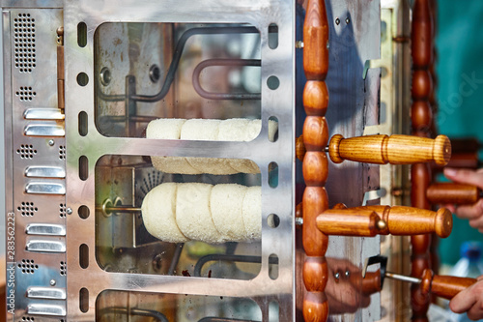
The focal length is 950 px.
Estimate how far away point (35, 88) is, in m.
1.19
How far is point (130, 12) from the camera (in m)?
1.13
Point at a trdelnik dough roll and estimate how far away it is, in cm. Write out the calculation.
Location: (208, 135)
Edges: (147, 137), (273, 139)
Span in the image = √((273 − 147)² + (139 − 137)²) = 126 px
Real span ≈ 15.4 cm
Depth = focal length × real span ÷ span in the image = 950 × 15.4 ÷ 126 = 116.1 cm
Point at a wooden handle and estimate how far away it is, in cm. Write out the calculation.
Location: (390, 149)
Edges: (329, 149), (450, 150)
Span in the image = √((450 − 329)² + (150 − 149)²) = 121 px
Real span ≈ 13.7 cm
Depth = focal length × real span ÷ span in the image = 950 × 13.7 ÷ 121 = 107.6 cm
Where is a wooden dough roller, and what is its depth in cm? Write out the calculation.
Location: (245, 215)
Edges: (141, 209), (451, 223)
Span in the image = √((451 − 141)² + (223 − 209)²) = 310 px
Real span ≈ 37.8 cm
Depth = focal length × real span ÷ span in the image = 950 × 37.8 ÷ 310 = 115.8 cm
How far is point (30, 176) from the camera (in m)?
1.19
